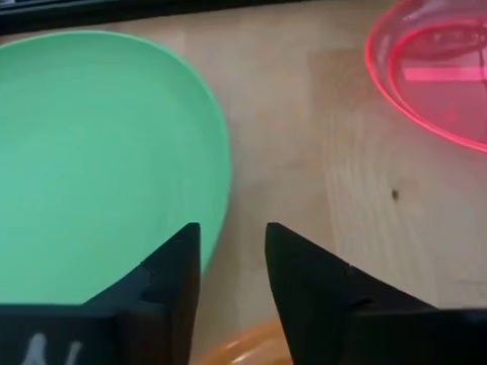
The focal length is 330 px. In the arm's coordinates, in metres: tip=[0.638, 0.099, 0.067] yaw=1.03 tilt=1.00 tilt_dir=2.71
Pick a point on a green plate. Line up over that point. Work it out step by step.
Green plate: at (50, 173)
Going straight down, the gripper lands at: (245, 293)
Error right in the picture ≈ -0.120 m
Error up in the picture ≈ 0.083 m
Picture right, in the arm's axes = (cos(yaw), sin(yaw)) = (cos(1.03), sin(1.03)) = (0.515, 0.857)
Picture up, in the arm's axes = (-sin(yaw), cos(yaw)) = (-0.857, 0.515)
Move = error right × picture right + error up × picture up = -0.120 × (0.515, 0.857) + 0.083 × (-0.857, 0.515) = (-0.133, -0.060) m
Goal = tip + move = (0.638, 0.099) + (-0.133, -0.060) = (0.505, 0.039) m
Distance to move = √((-0.133)² + (-0.060)²) = 0.146 m
Lined up before moving (within 0.02 m)? 0.146 ≥ 0.02, so no
